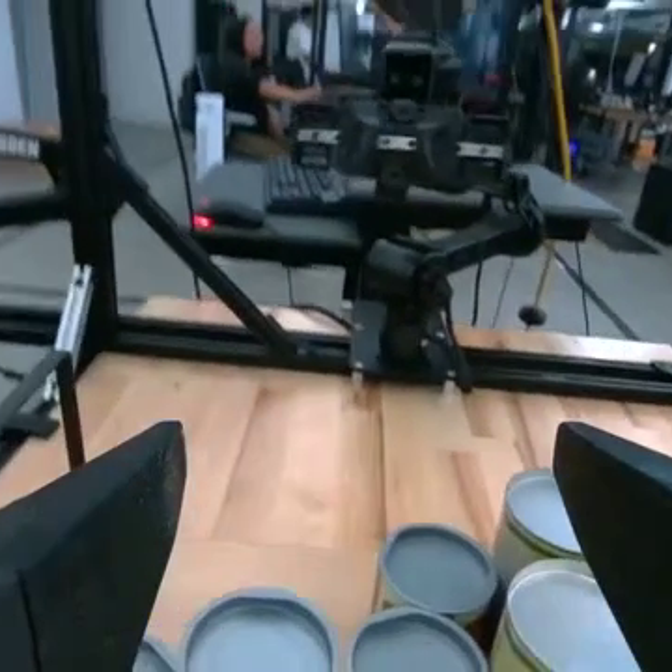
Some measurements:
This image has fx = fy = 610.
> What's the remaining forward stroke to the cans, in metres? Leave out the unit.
0.168
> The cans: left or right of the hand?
right
